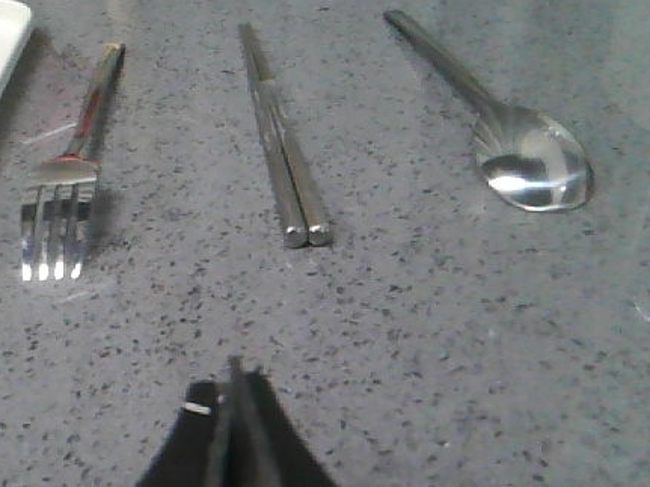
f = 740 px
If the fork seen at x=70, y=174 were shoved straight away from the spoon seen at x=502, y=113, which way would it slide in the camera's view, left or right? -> left
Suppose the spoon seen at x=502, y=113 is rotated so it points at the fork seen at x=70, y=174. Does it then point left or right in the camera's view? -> left
